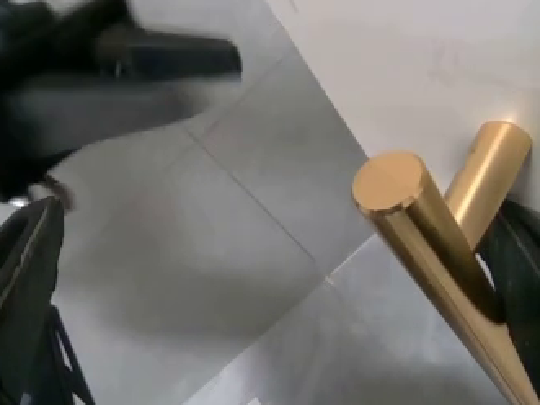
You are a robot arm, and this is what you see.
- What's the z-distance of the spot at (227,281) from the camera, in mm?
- 832mm
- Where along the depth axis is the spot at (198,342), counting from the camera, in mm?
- 886mm
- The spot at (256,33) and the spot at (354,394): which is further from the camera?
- the spot at (354,394)
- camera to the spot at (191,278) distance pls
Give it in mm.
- 792mm
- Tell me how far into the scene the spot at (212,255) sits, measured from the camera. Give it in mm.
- 784mm
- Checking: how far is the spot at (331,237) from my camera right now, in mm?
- 873mm
